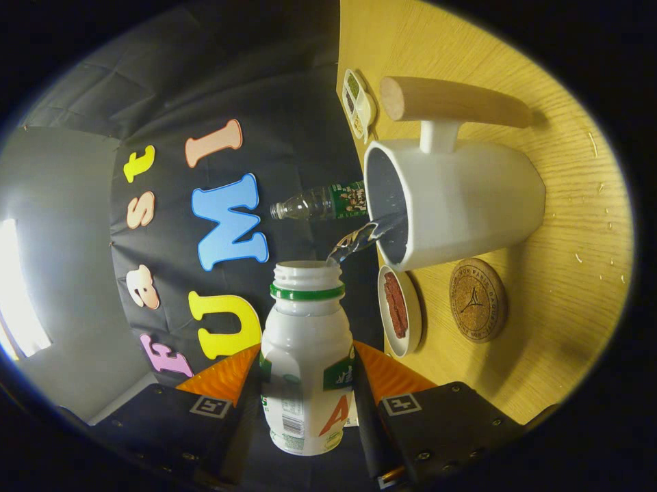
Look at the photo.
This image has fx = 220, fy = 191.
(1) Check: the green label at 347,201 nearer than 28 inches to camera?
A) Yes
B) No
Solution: A
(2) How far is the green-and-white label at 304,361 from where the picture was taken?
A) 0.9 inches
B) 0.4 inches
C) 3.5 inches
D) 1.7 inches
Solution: C
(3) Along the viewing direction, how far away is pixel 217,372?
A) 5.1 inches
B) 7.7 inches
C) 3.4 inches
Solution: C
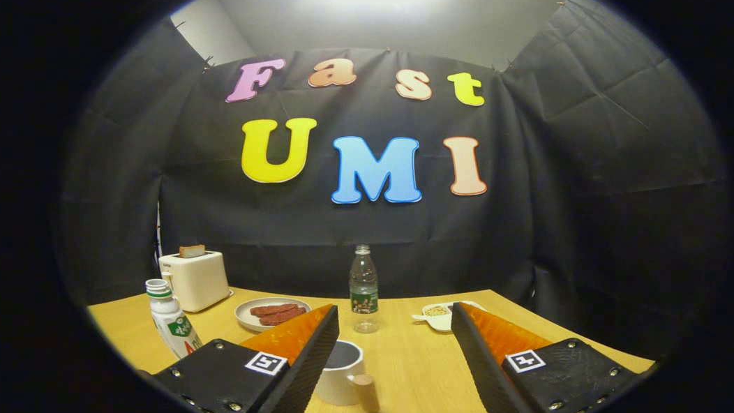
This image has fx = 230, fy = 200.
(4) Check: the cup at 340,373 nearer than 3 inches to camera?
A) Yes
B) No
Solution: B
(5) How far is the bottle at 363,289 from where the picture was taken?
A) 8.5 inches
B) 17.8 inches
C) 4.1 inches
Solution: B
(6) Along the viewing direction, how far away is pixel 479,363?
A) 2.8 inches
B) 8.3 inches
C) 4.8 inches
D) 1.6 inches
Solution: A
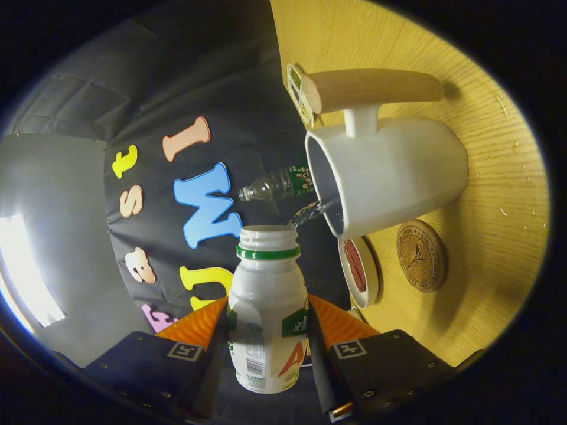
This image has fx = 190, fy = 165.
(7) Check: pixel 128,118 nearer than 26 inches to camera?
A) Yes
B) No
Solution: B
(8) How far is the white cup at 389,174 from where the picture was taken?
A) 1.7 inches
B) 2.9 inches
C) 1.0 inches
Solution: B
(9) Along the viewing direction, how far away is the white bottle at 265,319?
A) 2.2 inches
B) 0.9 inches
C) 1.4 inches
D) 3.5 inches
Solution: D
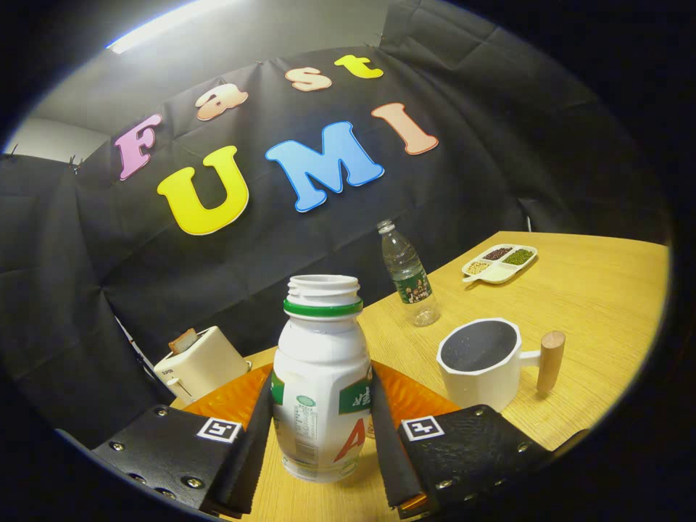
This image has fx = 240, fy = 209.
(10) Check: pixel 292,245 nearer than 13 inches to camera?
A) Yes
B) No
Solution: B
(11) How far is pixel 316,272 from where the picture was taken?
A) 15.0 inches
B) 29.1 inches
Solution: B
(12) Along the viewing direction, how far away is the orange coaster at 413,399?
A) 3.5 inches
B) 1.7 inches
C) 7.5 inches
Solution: A
